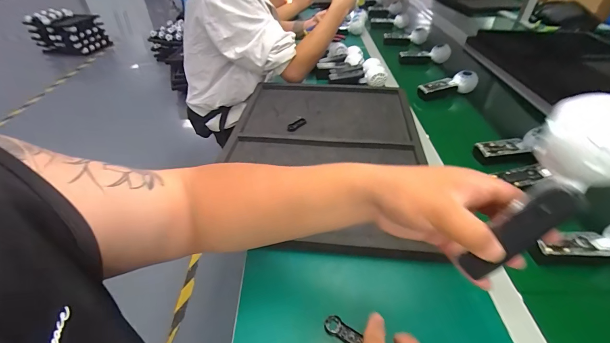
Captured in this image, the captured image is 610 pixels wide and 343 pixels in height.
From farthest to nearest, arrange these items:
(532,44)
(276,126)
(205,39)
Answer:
1. (532,44)
2. (205,39)
3. (276,126)

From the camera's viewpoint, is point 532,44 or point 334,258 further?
point 532,44

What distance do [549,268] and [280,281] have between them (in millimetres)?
443

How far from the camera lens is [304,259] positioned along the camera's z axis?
44.4 cm

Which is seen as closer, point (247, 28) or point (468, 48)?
point (247, 28)

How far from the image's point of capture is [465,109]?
89.8 cm

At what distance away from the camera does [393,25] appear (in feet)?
4.59

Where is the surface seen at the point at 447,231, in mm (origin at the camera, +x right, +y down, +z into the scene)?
(122, 51, 249)

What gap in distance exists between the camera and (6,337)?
16.5 cm

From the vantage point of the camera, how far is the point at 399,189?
0.27m

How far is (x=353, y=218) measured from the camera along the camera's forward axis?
31.6 centimetres

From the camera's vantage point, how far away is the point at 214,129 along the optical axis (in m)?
1.06

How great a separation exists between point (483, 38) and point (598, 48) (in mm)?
412

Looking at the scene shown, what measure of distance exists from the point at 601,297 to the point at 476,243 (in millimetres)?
393

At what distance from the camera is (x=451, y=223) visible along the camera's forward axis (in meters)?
0.24

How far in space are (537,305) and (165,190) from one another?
601mm

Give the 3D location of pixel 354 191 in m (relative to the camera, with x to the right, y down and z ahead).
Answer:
(0.050, 0.021, 0.294)

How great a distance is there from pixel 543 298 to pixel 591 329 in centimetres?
6.5

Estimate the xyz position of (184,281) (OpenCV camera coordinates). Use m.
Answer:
(-0.508, 0.467, 1.232)

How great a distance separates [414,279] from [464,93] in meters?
0.66

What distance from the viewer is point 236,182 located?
0.32m

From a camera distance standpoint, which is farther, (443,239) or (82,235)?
(443,239)

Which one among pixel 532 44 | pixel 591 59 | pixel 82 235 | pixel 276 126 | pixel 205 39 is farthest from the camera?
pixel 532 44
